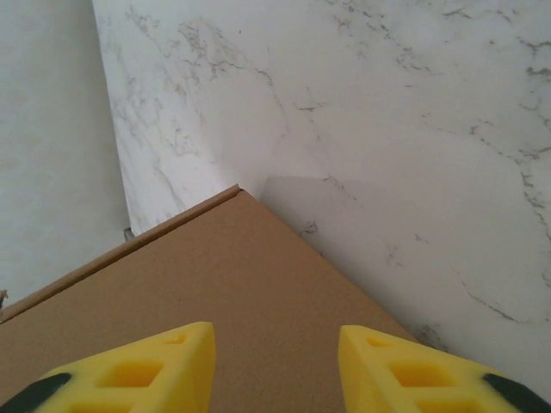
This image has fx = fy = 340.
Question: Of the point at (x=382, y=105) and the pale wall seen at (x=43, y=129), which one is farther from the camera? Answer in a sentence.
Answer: The pale wall seen at (x=43, y=129) is deeper.

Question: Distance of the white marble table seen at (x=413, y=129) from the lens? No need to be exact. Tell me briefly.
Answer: 14 cm, roughly.

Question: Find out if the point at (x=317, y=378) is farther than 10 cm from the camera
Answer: yes

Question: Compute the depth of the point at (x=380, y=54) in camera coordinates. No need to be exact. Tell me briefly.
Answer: Somewhere near 14 cm.

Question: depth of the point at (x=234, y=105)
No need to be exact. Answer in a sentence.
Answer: It's 24 cm away.

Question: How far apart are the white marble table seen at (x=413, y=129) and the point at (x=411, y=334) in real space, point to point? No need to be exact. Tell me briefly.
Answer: Looks like 10 cm.

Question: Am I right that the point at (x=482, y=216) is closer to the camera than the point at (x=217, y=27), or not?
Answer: yes

